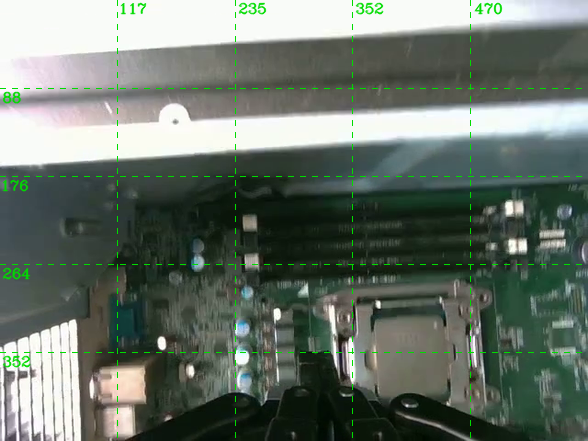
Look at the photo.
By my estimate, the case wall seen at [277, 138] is six centimetres from the camera.
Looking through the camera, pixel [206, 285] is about twenty-one centimetres away.
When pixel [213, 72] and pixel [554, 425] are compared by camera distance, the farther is pixel [554, 425].
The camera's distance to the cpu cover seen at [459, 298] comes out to twenty centimetres.
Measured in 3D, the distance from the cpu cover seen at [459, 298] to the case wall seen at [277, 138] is eighteen centimetres.
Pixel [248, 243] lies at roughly nineteen centimetres from the camera.
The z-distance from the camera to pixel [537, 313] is twenty-one centimetres.
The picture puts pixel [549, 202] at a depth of twenty-one centimetres.
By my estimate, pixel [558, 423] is twenty centimetres from the camera.
